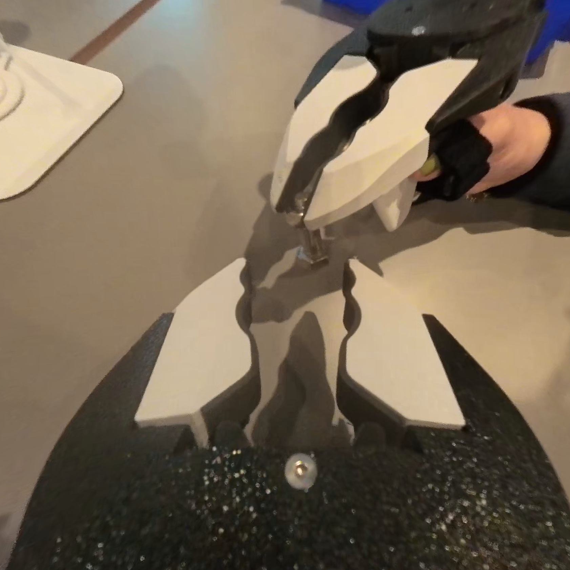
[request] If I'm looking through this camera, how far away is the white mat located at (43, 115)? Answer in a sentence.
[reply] The camera sees the white mat located at (43, 115) at a depth of 25.8 centimetres.
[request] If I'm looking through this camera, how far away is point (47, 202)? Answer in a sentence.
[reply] The camera sees point (47, 202) at a depth of 22.5 centimetres.
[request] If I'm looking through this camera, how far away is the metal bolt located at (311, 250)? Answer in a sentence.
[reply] The camera sees the metal bolt located at (311, 250) at a depth of 14.9 centimetres.
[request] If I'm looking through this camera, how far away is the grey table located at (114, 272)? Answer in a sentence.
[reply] The camera sees the grey table located at (114, 272) at a depth of 20.0 centimetres.
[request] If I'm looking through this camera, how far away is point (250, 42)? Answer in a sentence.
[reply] The camera sees point (250, 42) at a depth of 30.7 centimetres.
